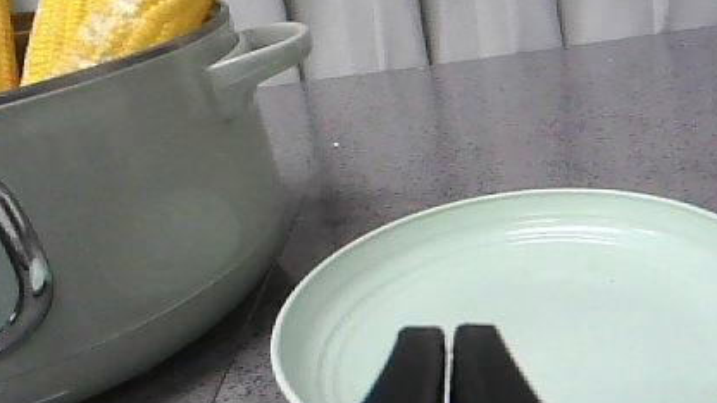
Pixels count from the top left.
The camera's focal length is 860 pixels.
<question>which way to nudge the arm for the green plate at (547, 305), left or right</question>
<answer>That's right.</answer>
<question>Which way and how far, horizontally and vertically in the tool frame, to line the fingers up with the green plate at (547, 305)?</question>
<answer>Move 4.4 centimeters to the right and 11.2 centimeters down.</answer>
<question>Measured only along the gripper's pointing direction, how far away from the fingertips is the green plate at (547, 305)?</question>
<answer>I'd say 21.8 centimeters.</answer>
